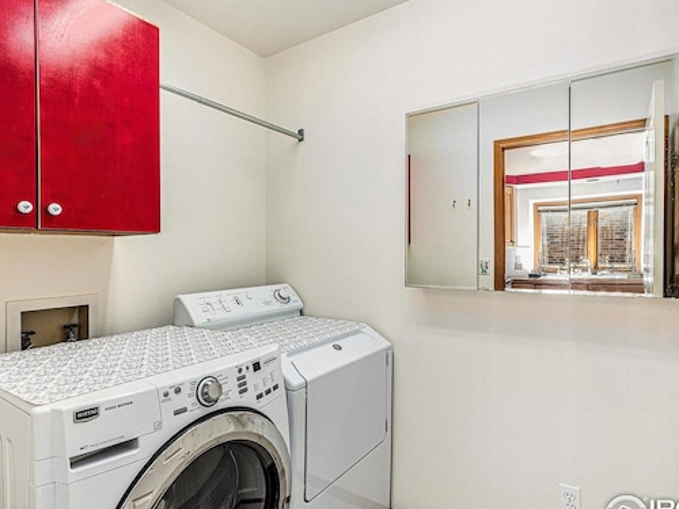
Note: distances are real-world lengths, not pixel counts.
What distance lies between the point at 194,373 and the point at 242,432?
23 centimetres

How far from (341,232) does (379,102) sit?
68 cm

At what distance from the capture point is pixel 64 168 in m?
1.28

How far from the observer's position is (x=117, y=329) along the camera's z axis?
1810 millimetres

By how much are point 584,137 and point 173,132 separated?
5.82ft

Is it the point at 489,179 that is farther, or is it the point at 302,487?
the point at 489,179

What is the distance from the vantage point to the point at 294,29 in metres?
2.28

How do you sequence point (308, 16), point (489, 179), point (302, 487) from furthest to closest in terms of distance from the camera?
point (308, 16), point (489, 179), point (302, 487)

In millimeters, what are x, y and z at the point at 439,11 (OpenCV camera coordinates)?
(456, -1110, 1967)

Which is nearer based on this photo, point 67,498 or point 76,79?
point 67,498

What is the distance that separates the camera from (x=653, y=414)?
1467mm

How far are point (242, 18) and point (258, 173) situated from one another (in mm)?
795

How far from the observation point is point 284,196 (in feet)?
8.17

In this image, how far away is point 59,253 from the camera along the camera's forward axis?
164 centimetres

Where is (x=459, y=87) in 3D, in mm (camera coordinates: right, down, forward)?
(535, -742, 1899)

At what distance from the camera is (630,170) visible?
4.67 ft

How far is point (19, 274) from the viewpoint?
5.02ft

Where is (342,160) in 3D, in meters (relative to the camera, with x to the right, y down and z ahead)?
(0.02, -0.50, 2.24)

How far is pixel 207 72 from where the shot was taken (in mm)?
2234

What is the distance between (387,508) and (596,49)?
85.6 inches

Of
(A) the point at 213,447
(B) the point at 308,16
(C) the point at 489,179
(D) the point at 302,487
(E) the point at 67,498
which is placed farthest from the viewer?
(B) the point at 308,16

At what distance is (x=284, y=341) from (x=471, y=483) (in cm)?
107

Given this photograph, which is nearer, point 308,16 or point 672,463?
point 672,463
